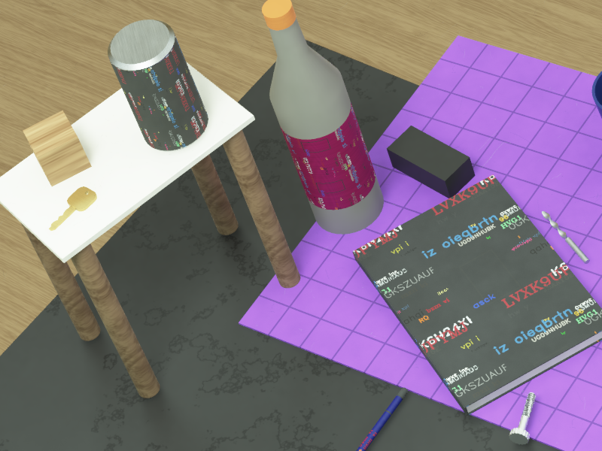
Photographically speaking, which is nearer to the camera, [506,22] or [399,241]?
[399,241]

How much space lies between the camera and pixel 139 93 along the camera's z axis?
7.489ft

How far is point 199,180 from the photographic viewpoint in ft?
8.312

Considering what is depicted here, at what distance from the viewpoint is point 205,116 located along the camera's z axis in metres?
2.347

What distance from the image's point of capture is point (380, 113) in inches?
104.71

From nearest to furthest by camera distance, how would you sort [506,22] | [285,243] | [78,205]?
[78,205]
[285,243]
[506,22]

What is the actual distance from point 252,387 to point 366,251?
189 mm

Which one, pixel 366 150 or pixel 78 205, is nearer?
pixel 78 205

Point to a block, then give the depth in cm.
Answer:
(57,148), 232.7 cm

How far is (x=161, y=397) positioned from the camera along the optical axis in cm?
247.5

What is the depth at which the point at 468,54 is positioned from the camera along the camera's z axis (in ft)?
8.795

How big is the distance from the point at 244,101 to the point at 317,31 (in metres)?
1.079

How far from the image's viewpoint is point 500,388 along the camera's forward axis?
2.359 m

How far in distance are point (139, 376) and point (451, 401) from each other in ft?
1.046

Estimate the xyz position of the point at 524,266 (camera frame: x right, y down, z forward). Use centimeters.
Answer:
(22.6, 4.1, 244.5)

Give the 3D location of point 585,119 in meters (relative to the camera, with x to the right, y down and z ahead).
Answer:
(0.301, -0.112, 2.573)

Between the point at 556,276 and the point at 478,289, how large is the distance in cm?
7.9

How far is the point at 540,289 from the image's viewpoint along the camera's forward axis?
242.0cm
